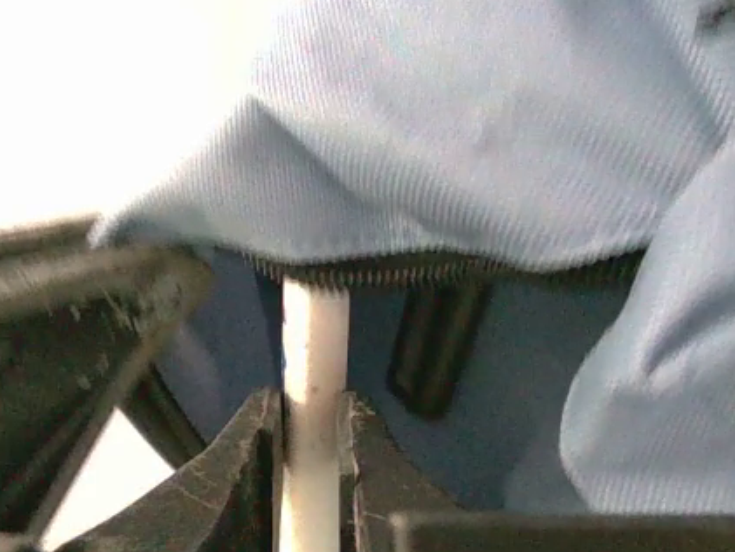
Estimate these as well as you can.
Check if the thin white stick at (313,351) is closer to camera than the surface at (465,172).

Nope

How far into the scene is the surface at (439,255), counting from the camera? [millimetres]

Its depth is about 127 millimetres.

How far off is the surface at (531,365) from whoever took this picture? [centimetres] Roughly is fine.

Looks like 20 centimetres.

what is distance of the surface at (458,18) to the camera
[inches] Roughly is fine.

Somewhere near 5 inches.

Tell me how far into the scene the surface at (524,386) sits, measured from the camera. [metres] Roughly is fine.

0.20 metres or so.

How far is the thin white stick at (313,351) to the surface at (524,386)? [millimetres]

Looks like 84 millimetres.

